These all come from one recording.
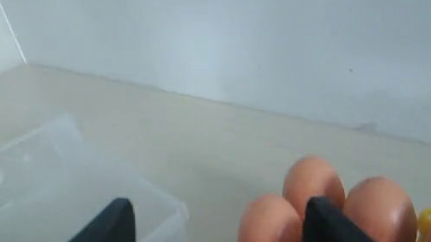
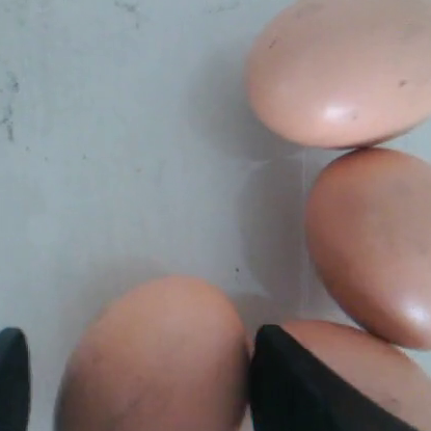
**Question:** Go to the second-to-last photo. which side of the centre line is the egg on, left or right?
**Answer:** right

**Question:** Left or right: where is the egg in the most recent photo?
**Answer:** right

